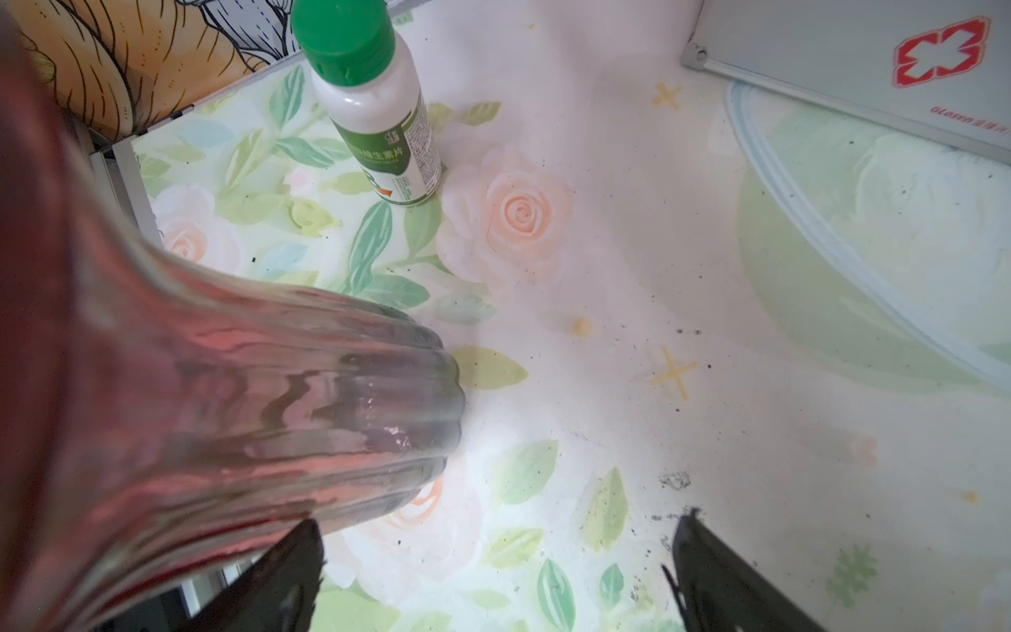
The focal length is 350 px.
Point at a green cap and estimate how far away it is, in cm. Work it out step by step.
Position in the image: (346, 40)
Endpoints: (298, 43), (395, 43)
Apparent span = 395 − 298 = 97 px
Real span ≈ 4.0 cm
Distance = focal length × real span ÷ apparent span = 350 × 4.0 ÷ 97 = 14.4 cm
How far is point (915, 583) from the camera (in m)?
0.199
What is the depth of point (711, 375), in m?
0.220
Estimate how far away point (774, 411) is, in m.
0.216
